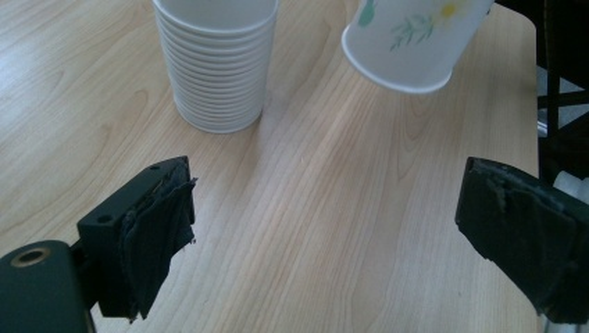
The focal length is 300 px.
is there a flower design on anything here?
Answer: yes, there's a flower and leaf design on the item at the top right.
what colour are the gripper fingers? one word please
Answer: black
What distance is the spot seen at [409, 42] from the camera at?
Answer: Looks like 15.6 centimetres.
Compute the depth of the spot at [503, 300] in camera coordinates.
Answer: Looks like 21.8 centimetres.
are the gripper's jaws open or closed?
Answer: the jaws are open, with a wide gap between them.
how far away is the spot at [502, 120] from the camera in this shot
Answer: 31.1 centimetres or so.
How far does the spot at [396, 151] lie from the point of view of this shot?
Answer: Around 26.5 centimetres.
